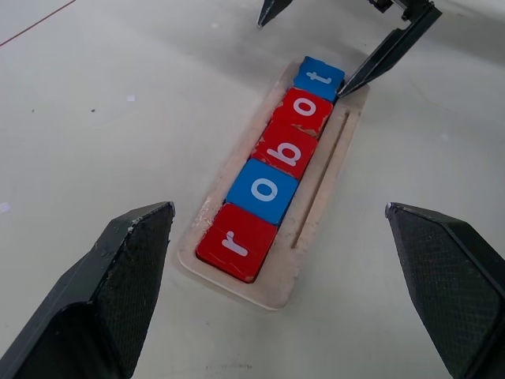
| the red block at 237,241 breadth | 1.2 in |
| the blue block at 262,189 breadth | 1.2 in |
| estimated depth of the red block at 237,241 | 6.2 in |
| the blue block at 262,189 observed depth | 6.8 in |
